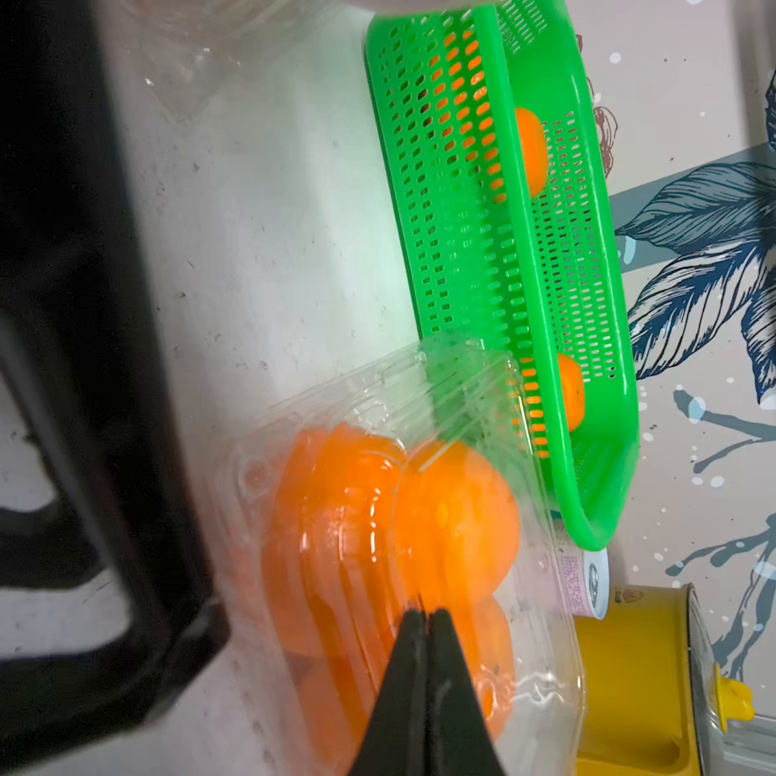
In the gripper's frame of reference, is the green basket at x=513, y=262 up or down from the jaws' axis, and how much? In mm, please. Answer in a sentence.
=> The TCP, moving up or down in the end effector's frame to center on the green basket at x=513, y=262, needs to go 34 mm up.
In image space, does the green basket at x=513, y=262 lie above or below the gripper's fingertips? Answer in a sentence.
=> The green basket at x=513, y=262 appears above the gripper's fingertips in the picture.
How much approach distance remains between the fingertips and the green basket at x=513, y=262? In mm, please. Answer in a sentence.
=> Along where the gripper points, the separation between its tips and the green basket at x=513, y=262 is 192 mm.
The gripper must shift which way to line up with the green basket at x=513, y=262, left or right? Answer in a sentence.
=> To center on the green basket at x=513, y=262, the arm must translate right.
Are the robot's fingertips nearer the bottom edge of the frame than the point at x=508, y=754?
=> No.
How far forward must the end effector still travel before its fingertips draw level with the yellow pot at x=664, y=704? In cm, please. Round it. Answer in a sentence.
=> The approach depth from the fingertips to the yellow pot at x=664, y=704 is about 14 cm.
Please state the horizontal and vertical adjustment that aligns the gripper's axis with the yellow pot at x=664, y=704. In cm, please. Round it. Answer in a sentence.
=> Aligning the claw with the yellow pot at x=664, y=704 in gripper coordinates takes 19 cm right and 28 cm down.
